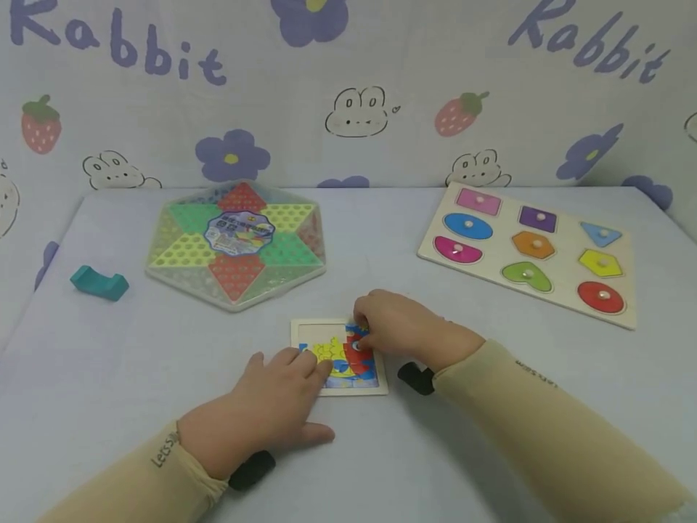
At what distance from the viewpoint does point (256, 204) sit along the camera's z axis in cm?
61.4

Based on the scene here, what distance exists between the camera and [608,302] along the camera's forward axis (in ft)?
1.833

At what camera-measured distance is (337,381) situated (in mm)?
439

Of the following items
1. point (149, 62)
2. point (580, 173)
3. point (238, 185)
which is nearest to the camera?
point (149, 62)

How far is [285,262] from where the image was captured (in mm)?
537

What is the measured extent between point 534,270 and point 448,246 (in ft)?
0.410

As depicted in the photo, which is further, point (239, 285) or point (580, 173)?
point (580, 173)

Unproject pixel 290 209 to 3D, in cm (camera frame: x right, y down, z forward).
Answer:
(-9.4, -9.5, 61.3)

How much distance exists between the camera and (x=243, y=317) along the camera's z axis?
0.488 meters

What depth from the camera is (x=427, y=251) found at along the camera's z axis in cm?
59.1

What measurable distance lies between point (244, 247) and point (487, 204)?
1.396ft

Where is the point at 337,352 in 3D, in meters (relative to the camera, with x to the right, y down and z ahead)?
(-0.014, 0.123, 0.465)

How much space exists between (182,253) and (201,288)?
0.074 meters

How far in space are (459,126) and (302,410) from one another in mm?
527

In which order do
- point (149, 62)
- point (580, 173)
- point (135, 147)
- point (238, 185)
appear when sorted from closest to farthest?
point (149, 62)
point (135, 147)
point (238, 185)
point (580, 173)

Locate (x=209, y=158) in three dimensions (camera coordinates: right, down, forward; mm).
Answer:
(-231, -190, 608)

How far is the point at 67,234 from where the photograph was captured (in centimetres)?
54.5

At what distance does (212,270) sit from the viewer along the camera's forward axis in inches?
20.11

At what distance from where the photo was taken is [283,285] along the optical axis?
1.686ft

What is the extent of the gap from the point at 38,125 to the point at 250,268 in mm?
363

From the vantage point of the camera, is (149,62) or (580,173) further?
(580,173)

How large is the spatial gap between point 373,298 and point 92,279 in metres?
0.371

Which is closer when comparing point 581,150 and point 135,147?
point 135,147
